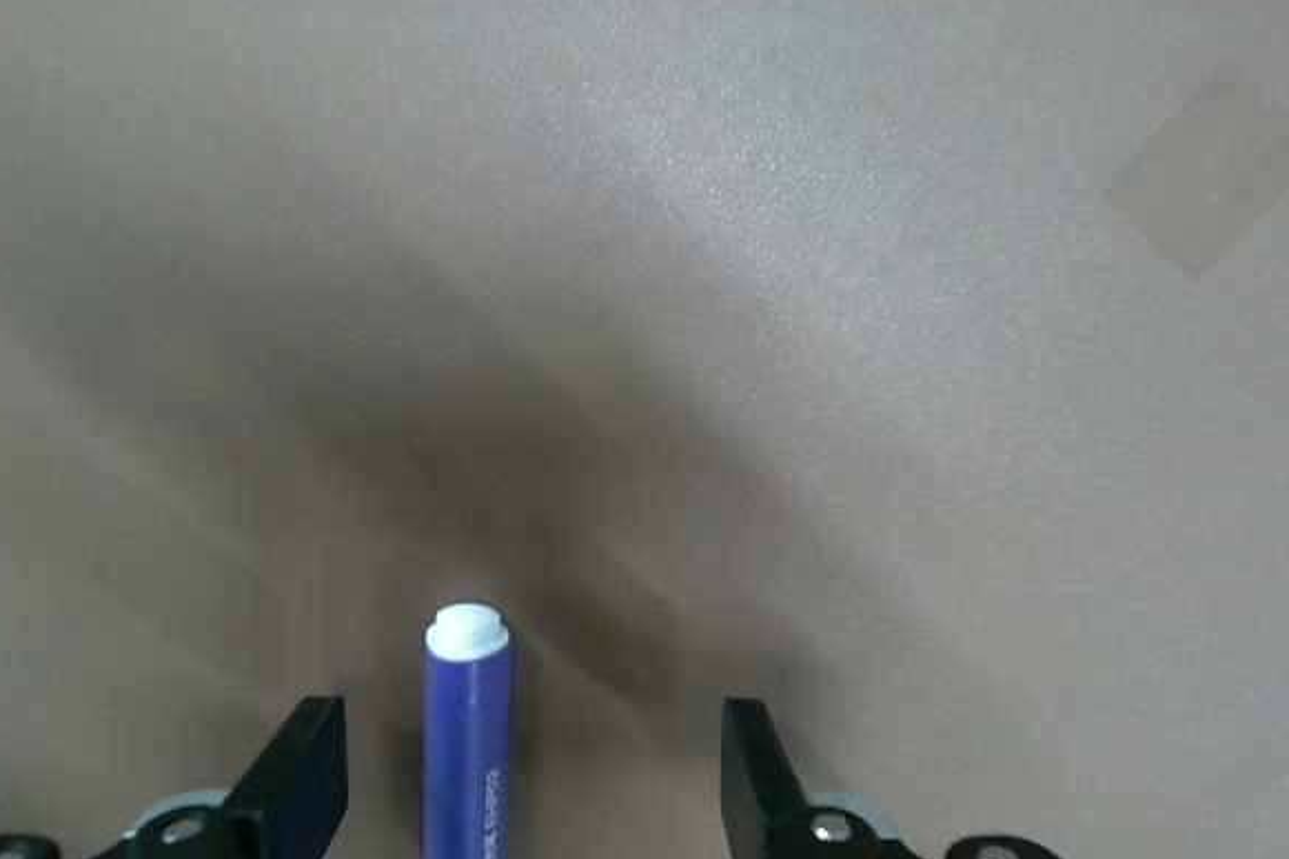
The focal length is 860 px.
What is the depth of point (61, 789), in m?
0.168
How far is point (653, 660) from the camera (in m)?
0.160
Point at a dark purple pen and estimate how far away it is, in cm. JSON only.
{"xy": [469, 780], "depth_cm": 15.0}
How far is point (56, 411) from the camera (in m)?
0.155
